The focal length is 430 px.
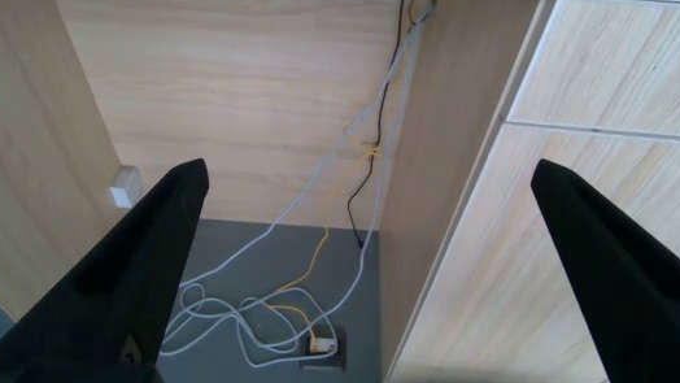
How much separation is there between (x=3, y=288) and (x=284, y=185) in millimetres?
656

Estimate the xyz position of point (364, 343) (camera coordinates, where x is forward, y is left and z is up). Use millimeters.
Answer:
(1124, -64, -394)

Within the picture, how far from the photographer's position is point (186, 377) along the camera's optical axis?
1060mm

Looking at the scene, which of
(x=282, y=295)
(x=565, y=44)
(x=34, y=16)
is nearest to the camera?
(x=565, y=44)

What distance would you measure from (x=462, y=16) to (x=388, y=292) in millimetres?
664

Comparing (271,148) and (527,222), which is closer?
(527,222)

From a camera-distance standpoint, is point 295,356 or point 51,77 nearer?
point 51,77

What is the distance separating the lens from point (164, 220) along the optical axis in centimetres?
9.2

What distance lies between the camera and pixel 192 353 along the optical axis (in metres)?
1.093

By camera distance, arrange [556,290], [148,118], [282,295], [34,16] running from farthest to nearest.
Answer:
[282,295], [148,118], [34,16], [556,290]

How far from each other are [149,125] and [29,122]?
285mm

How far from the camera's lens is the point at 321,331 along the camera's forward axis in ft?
3.710

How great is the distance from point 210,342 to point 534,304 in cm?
79.8

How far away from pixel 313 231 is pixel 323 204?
4.06 inches

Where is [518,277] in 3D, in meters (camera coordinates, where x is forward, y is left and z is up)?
(0.607, -0.250, -0.121)

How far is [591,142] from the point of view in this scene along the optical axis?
0.424 m

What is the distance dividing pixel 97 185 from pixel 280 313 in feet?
1.859

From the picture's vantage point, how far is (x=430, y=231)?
2.157ft

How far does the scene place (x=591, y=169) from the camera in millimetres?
452

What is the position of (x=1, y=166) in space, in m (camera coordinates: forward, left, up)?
(0.792, 0.609, 0.045)

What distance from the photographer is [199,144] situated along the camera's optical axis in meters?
1.139

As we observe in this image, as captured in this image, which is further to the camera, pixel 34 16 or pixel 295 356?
pixel 295 356

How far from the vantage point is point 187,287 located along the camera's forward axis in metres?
1.216
